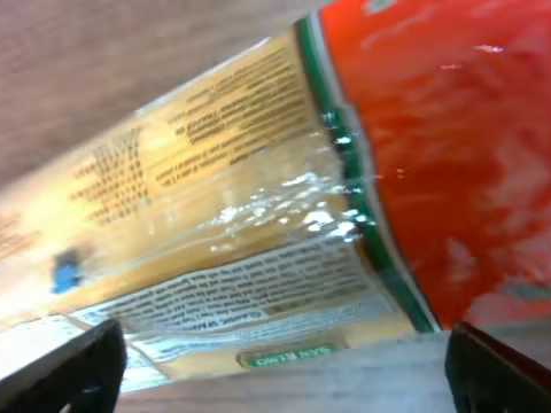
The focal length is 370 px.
The distance from the gripper fingertips to the packet is what in cm? ~4.7 centimetres.
